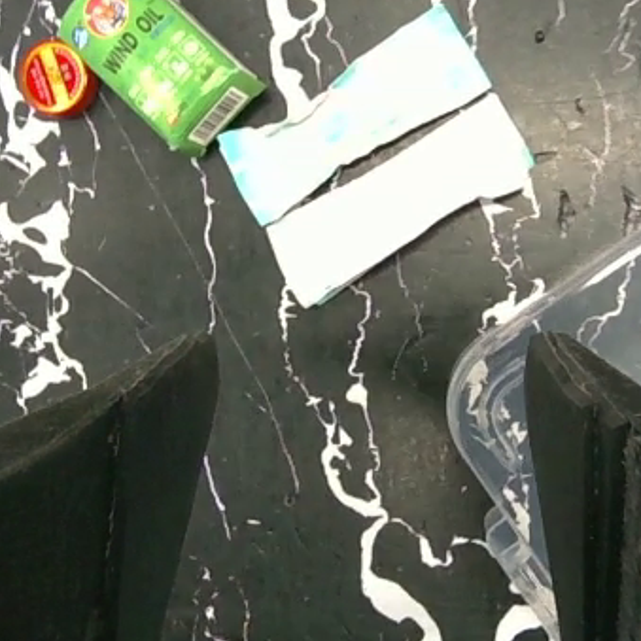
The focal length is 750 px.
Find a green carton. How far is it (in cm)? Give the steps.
Position in the image: (159, 53)
Endpoints: (120, 95), (194, 17)
Size in the image = sqrt((194 - 120)^2 + (95 - 17)^2) = 108 px
Physical size ≈ 3.4 cm
Distance = focal length * physical size / size in the image = 750 * 3.4 / 108 = 23.6 cm
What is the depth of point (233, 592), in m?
0.254
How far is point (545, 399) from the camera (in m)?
0.131
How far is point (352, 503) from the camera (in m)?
0.249
